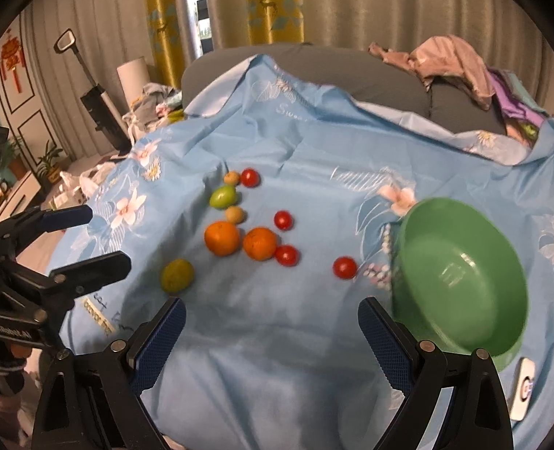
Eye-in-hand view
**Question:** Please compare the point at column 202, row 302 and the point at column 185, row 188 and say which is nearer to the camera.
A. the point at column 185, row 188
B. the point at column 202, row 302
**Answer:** B

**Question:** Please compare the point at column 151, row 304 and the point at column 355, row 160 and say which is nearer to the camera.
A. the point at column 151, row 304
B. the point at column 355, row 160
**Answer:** A

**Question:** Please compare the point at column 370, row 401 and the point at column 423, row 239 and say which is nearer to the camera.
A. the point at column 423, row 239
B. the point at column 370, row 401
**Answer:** B

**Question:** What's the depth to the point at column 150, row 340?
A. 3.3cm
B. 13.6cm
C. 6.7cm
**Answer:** C

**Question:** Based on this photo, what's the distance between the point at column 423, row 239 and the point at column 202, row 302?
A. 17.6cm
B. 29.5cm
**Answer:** B

